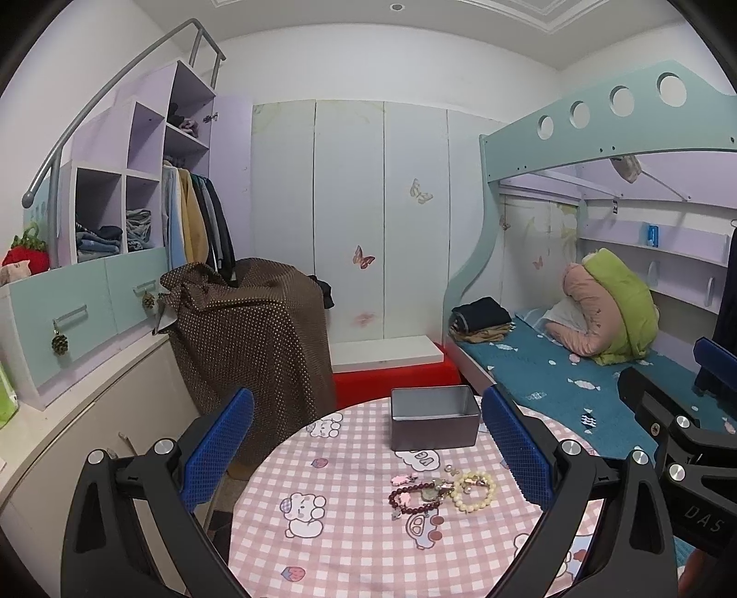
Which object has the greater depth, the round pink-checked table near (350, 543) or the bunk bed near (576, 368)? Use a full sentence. Ranking the round pink-checked table near (350, 543) and the bunk bed near (576, 368) by depth, the farther comes out as the bunk bed.
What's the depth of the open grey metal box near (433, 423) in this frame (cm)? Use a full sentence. The open grey metal box near (433, 423) lies at roughly 40.8 cm from the camera.
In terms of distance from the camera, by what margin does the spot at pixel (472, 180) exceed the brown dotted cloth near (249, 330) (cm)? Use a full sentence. Subtracting the depth of the brown dotted cloth near (249, 330) from that of the spot at pixel (472, 180) gives 71.9 cm.
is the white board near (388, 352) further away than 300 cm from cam no
